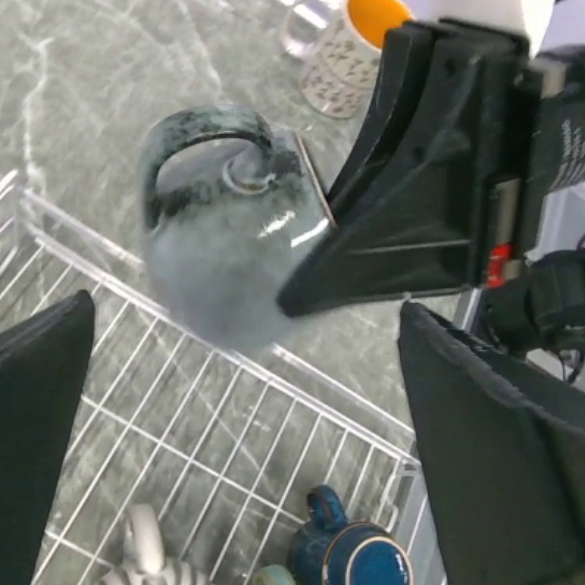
Horizontally in the frame, is the dish rack @ (206, 434) to the right or left of the hand?
Answer:
Left.
For the grey mug @ (235, 210) to reach the dish rack @ (206, 434), which depth direction relative to the camera is needed: farther or closer?
Answer:
Farther.
Is the white mug @ (147, 571) currently to the right of your hand?
Answer:
No.
which way does the white mug @ (147, 571) need to move to get to the grey mug @ (235, 210)? left or right?
Answer:
Right.
The white mug @ (147, 571) doesn't move, so does the grey mug @ (235, 210) have to travel farther from the camera or closer to the camera to get to it?
Answer:
Farther.
To reach the white mug @ (147, 571) in this image, which way should the grey mug @ (235, 210) go vertically?
Answer:
Down.
